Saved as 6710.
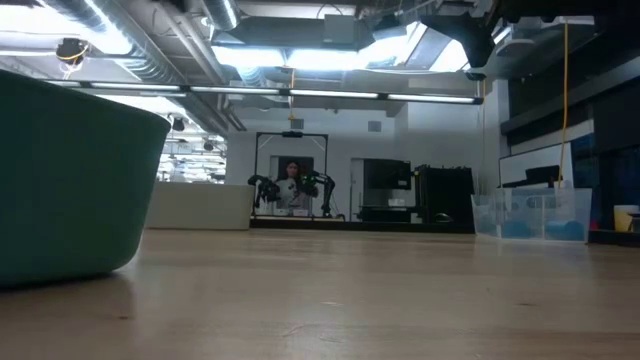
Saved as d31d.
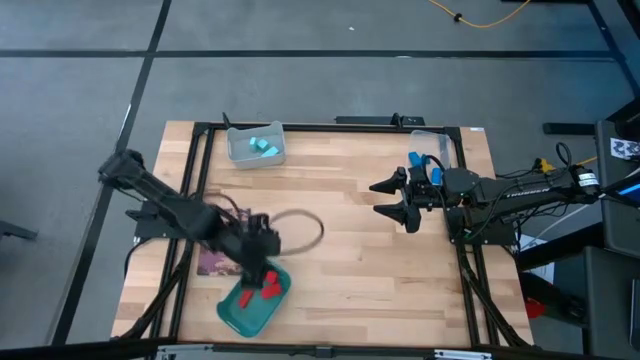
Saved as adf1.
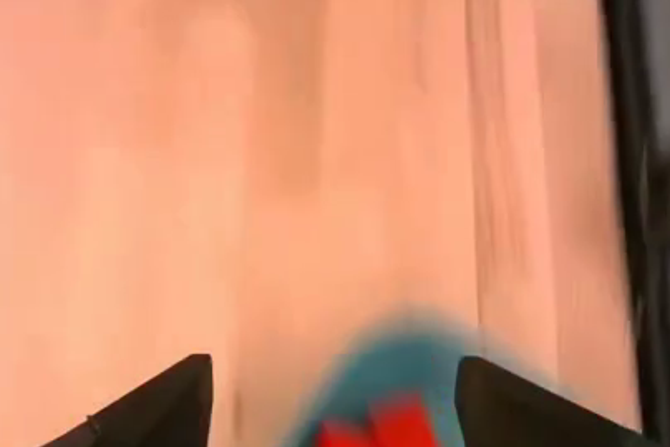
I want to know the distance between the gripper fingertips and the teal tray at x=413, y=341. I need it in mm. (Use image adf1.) I'd put it at 211 mm.
